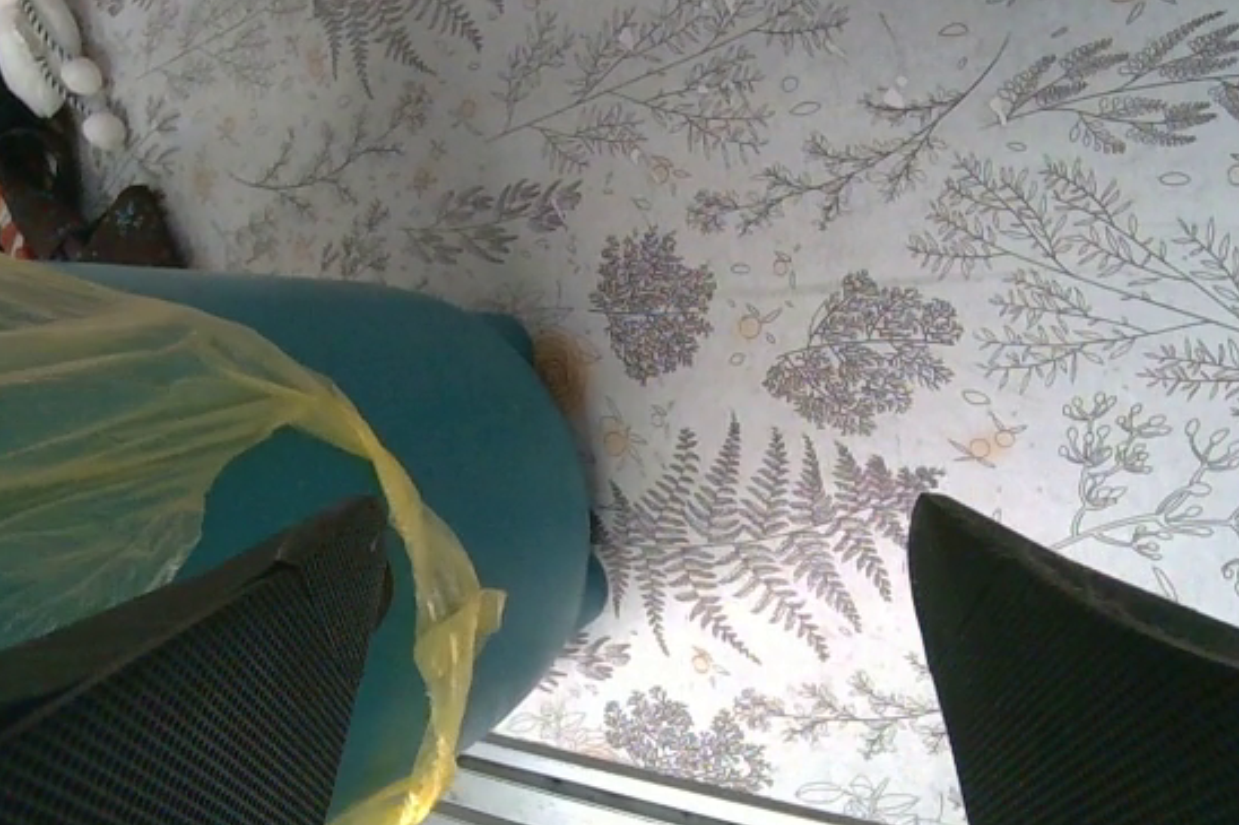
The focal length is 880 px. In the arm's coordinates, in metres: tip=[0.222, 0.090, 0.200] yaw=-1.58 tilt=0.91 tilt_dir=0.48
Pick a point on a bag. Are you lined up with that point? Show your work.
Bag: at (84, 410)
Going straight down, the gripper lands at: (924, 402)
Offset right in the picture ≈ -0.130 m
Offset up in the picture ≈ 0.013 m
Picture right, in the arm's axes = (cos(yaw), sin(yaw)) = (cos(-1.58), sin(-1.58)) = (-0.009, -1.000)
Picture up, in the arm's axes = (-sin(yaw), cos(yaw)) = (1.000, -0.009)
Move = offset right × picture right + offset up × picture up = -0.130 × (-0.009, -1.000) + 0.013 × (1.000, -0.009) = (0.014, 0.130) m
New position = tip + move = (0.222, 0.090) + (0.014, 0.130) = (0.236, 0.220) m
Length of the move = √(0.014² + 0.130²) = 0.131 m
Lined up (within 0.02 m)? 0.131 ≥ 0.02, so no
